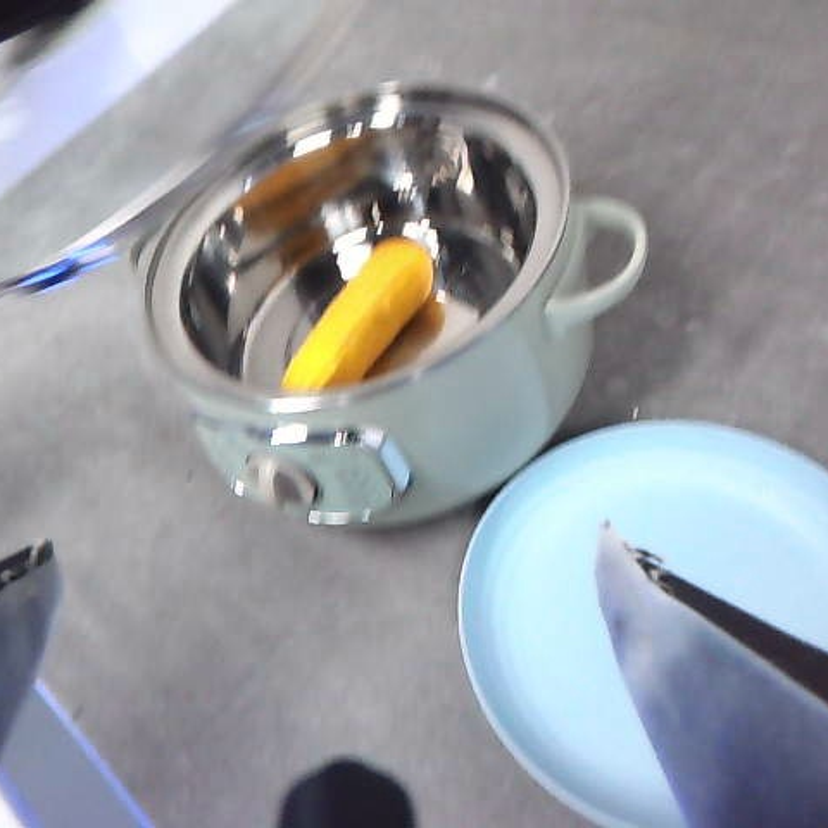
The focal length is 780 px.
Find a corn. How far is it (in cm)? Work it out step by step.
Position in the image: (359, 316)
Opposite edges: (333, 301), (388, 345)
Apparent size = sqrt((388 - 333)^2 + (345 - 301)^2) = 70 px
Actual size: about 4.1 cm
Distance from the camera = focal length * actual size / apparent size = 780 * 4.1 / 70 = 45.7 cm
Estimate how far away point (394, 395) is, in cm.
35.8
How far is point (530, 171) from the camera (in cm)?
40.8
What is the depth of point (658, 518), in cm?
41.5
